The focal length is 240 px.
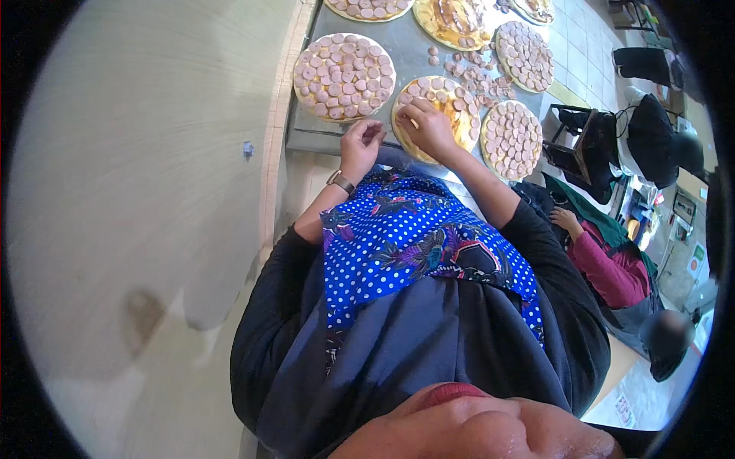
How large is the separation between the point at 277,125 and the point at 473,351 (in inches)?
20.17

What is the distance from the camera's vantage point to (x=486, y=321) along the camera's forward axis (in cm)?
17.0

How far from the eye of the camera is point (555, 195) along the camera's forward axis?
0.867m

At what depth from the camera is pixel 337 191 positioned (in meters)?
0.424

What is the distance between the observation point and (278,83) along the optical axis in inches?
15.70

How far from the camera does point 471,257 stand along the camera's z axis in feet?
0.671

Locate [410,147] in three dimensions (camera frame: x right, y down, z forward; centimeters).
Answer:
(9.3, -16.7, 47.0)

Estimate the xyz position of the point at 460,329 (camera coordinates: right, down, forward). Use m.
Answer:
(0.082, 0.090, 0.179)

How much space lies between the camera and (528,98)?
42.8 cm

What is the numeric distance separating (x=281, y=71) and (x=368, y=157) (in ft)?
0.873

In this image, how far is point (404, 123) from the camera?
0.420 m

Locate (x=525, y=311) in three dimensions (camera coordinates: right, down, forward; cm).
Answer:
(14.6, 7.9, 17.0)

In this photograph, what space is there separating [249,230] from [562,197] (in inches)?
49.46

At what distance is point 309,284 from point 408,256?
109mm

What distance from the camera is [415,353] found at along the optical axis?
6.54 inches

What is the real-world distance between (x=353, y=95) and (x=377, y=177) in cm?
18.9

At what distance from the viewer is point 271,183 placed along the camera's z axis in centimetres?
50.4
